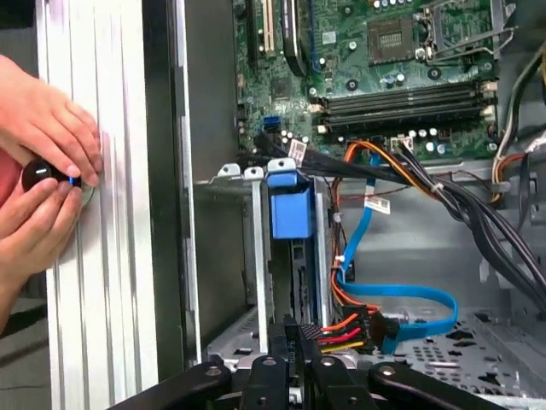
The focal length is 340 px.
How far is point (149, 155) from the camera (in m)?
0.21
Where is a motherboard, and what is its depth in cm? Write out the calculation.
Position in the image: (334, 73)
Endpoints: (236, 80), (495, 80)
Apparent size = 495 − 236 = 259 px
Actual size ≈ 24.6 cm
Depth = focal length × actual size / apparent size = 340 × 24.6 / 259 = 32.3 cm
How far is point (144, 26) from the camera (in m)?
0.21
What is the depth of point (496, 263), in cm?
21.0
